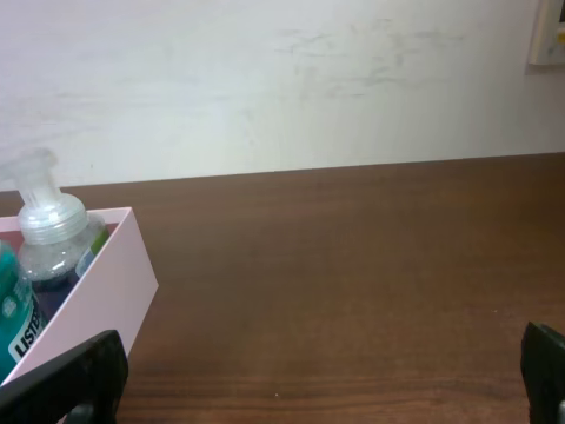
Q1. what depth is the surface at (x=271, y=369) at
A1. 294 mm

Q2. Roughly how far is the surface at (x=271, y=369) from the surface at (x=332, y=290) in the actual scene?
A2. 101 mm

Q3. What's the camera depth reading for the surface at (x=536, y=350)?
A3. 83 mm

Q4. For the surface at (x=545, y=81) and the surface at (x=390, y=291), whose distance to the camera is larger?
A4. the surface at (x=545, y=81)

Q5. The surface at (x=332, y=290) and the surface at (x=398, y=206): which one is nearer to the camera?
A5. the surface at (x=332, y=290)

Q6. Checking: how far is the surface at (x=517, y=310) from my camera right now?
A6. 314 mm

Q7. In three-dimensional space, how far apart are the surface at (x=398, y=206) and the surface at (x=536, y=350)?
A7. 418 mm

